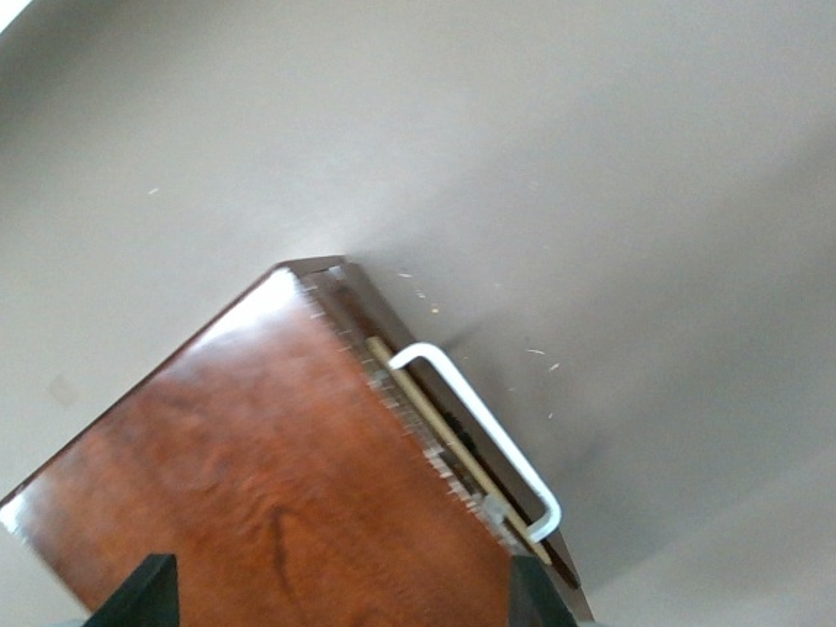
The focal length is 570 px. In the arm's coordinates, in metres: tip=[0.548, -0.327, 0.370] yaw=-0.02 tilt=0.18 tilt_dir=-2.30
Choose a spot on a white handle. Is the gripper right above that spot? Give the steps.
White handle: pixel (426, 350)
Where the gripper would land: (399, 387)
Offset right in the picture ≈ 0.015 m
Offset up in the picture ≈ 0.017 m
Picture right, in the arm's axes = (cos(yaw), sin(yaw)) = (cos(-0.02), sin(-0.02)) = (1.000, -0.020)
Picture up, in the arm's axes = (-sin(yaw), cos(yaw)) = (0.020, 1.000)
Move = offset right × picture right + offset up × picture up = 0.015 × (1.000, -0.020) + 0.017 × (0.020, 1.000) = (0.015, 0.017) m
Goal = tip + move = (0.548, -0.327) + (0.015, 0.017) = (0.563, -0.310) m
Length of the move = √(0.015² + 0.017²) = 0.023 m
Lined up (within 0.02 m)? 0.023 ≥ 0.02, so no
